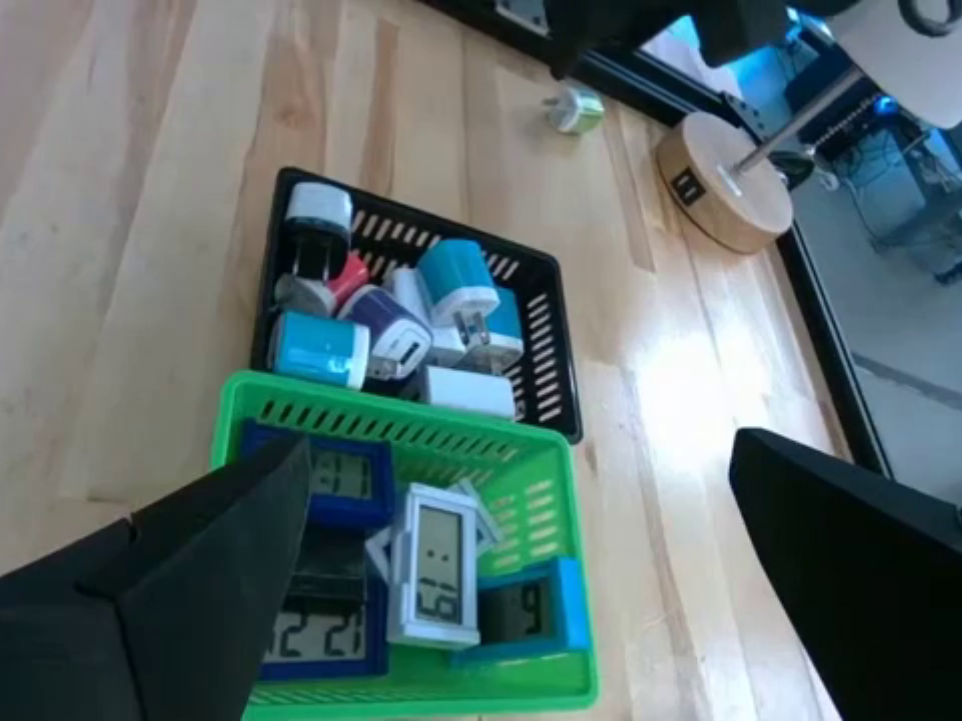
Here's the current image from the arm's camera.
To get my fingers lined up with the green tray at pixel (451, 447), which way and how far do I move sideways in centimetres? No need to be exact. Answer in JSON. Count right as positive. Answer: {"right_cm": -2}
To get my fingers lined up with the adjoining black tray at pixel (397, 231), which way and how far do I move sideways in centimetres? No need to be exact. Answer in JSON. Positive means right. Answer: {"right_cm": -5}
Ignoring left-right and up-down, how far ahead of the fingers along the gripper's axis is the green tray at pixel (451, 447) in centimetres? No need to be exact. Answer in JSON. Answer: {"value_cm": 16}
would 20cm of forward travel leave the gripper short of the adjoining black tray at pixel (397, 231)
Answer in JSON. Answer: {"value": true}
